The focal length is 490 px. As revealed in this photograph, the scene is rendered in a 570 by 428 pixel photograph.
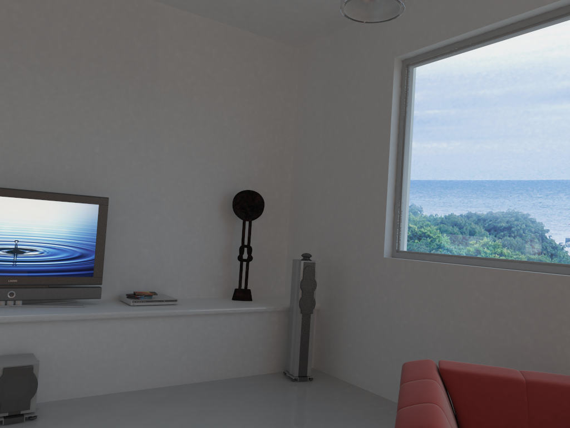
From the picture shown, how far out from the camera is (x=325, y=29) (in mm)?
5150

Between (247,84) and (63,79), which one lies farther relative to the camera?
(247,84)

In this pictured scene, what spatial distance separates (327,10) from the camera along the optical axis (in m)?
4.71

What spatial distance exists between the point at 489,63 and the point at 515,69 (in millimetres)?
236

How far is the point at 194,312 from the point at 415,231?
6.68 feet

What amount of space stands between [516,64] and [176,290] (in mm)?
3551

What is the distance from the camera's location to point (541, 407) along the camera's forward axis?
2267 millimetres

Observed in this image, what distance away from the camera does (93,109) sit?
4.42 meters

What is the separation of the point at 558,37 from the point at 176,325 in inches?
143

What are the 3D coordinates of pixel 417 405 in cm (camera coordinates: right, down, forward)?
(54, 78, 202)

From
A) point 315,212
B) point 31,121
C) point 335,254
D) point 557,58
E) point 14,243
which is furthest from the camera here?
point 315,212

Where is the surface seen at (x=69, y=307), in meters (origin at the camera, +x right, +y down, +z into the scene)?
(-1.73, 0.75, 3.97)

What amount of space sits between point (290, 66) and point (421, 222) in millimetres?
2513

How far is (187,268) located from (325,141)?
6.33ft

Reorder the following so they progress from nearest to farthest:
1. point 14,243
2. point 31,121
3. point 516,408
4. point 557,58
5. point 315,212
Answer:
point 516,408, point 557,58, point 14,243, point 31,121, point 315,212

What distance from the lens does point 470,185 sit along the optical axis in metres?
3.86

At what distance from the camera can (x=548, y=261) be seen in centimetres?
332

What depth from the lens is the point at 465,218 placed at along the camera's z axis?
3.87m

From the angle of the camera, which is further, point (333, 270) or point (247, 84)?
point (247, 84)

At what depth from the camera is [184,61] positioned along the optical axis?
491 centimetres

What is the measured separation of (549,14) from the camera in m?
3.42

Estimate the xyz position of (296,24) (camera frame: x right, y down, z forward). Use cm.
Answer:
(12, -194, 506)

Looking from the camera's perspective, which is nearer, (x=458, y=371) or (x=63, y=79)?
(x=458, y=371)
